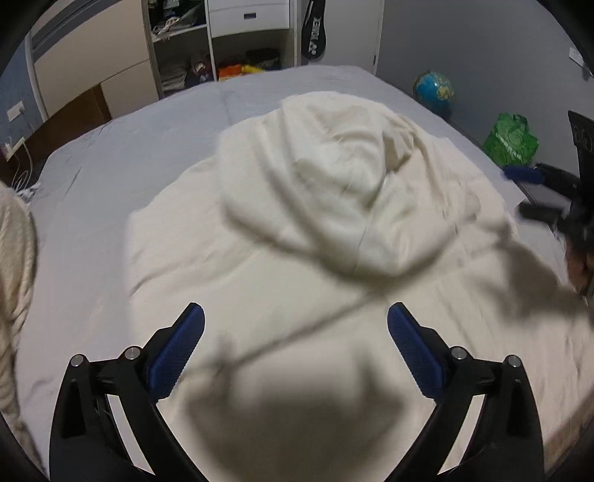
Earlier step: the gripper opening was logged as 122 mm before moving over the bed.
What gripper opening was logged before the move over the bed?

The logged gripper opening was 122 mm.

What's the range from the camera to the spot at column 367, row 167 in centimeters? Use a full sentence.

In this image, the depth of the spot at column 367, row 167 is roughly 17.1 centimetres.

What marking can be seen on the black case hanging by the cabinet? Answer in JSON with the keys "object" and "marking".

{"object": "black hanging case", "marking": "the word YONEX in white letters"}

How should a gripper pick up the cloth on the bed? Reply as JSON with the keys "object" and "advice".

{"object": "cream-white cloth", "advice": "Pinch a raised fold or an edge between the finger pads and lift slowly so the fabric does not slip or snag."}

How far does the white garment @ column 316, row 208 lie from the point of view of this shot in centimeters? Use a full sentence.

In this image, the depth of the white garment @ column 316, row 208 is roughly 15.9 centimetres.

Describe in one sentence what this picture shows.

A gripper with blue-padded fingers is held over a bed with a crumpled cream-white cloth on it, with a shelf unit, a small globe and a green plastic bag in the background.

